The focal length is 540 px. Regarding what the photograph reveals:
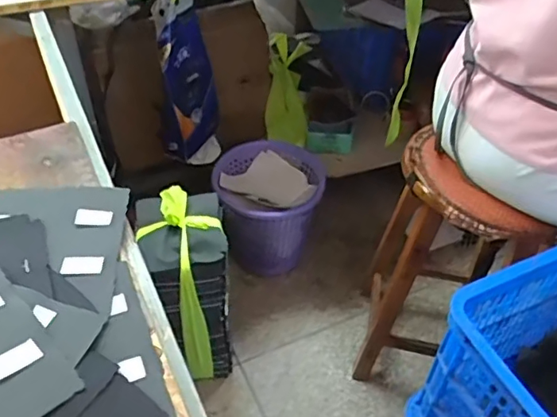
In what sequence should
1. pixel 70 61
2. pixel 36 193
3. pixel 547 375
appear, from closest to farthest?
1. pixel 36 193
2. pixel 547 375
3. pixel 70 61

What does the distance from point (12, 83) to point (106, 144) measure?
1.795 feet

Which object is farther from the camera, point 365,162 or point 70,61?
point 365,162

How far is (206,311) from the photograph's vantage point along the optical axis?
1.119m

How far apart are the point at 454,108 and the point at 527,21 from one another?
221 mm

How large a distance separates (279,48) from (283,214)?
921mm

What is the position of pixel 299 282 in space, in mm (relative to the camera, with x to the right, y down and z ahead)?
(60, 207, 1535)

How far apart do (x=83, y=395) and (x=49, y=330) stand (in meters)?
0.072

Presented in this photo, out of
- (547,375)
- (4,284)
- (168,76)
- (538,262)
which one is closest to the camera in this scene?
(4,284)

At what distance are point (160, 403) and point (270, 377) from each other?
36.66 inches

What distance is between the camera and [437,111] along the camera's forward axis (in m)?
0.949

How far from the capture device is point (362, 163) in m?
1.690

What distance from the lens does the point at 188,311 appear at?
1.099m

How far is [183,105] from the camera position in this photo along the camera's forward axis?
1438 mm

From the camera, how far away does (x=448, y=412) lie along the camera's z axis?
0.801 metres

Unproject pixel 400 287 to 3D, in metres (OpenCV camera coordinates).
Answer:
(0.247, 0.160, 1.106)

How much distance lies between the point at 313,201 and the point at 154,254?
1.526 ft

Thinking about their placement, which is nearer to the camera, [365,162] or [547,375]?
[547,375]

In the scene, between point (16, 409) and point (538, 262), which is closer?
point (16, 409)

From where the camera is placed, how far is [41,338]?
1.495 ft

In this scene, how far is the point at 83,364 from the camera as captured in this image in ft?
1.465

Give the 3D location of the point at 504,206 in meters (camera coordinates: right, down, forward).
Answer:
(0.352, -0.004, 0.856)

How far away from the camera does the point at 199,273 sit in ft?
3.408
